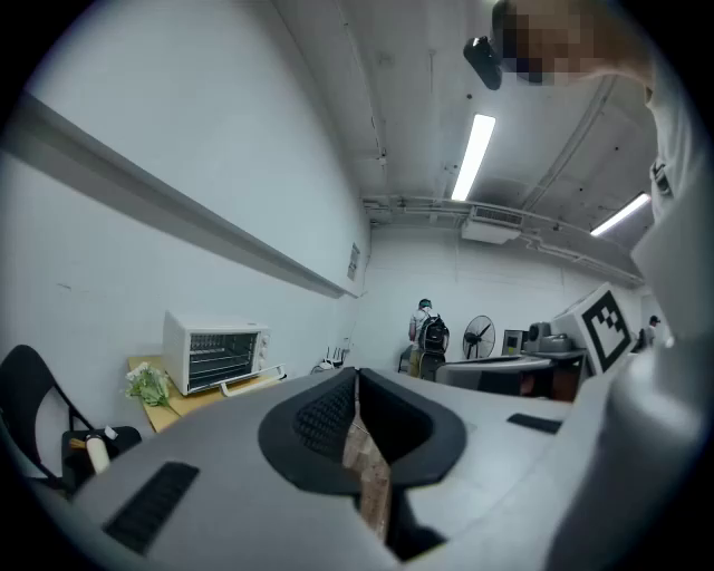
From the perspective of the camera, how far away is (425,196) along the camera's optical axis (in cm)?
248.5

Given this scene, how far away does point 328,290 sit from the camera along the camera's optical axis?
239.4 cm

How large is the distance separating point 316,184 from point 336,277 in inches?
44.81

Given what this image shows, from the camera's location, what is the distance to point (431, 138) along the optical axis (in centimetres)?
156.7

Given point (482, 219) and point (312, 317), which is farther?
point (482, 219)

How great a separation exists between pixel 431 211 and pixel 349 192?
1610 mm

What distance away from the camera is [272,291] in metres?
1.344

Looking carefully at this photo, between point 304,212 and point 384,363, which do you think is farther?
point 384,363

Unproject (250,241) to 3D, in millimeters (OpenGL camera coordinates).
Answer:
(-728, 307, -1018)

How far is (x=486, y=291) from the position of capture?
2.851m

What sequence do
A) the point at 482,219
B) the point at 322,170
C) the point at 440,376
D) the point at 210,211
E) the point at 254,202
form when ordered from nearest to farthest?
the point at 440,376 → the point at 210,211 → the point at 254,202 → the point at 322,170 → the point at 482,219

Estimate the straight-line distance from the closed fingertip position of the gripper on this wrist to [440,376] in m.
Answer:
0.068

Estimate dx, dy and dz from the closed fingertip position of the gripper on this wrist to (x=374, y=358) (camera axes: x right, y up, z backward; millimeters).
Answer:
(324, -1339, -2961)

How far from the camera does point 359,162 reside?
6.734ft

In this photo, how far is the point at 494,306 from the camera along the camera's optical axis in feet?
9.041

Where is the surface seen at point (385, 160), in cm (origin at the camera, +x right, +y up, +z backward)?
(35.0, 156.0, -177.3)

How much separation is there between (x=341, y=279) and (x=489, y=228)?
8.779 feet

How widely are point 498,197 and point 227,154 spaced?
3.522 metres

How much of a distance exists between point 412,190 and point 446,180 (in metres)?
0.639

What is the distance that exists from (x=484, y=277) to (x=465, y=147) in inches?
100.67

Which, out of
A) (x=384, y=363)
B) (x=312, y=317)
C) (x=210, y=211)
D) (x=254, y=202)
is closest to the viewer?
(x=210, y=211)

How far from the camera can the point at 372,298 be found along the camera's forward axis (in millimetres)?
3343

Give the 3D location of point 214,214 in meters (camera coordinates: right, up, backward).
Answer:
(-0.708, 0.358, -0.653)

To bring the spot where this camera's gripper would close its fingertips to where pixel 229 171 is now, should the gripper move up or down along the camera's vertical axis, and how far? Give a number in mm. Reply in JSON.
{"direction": "up", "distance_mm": 651}

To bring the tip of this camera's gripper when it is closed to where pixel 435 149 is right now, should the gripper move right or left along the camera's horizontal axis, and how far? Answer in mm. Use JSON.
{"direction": "right", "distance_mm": 1010}

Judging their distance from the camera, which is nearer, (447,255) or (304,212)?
(304,212)

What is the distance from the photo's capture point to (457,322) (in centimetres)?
286.9
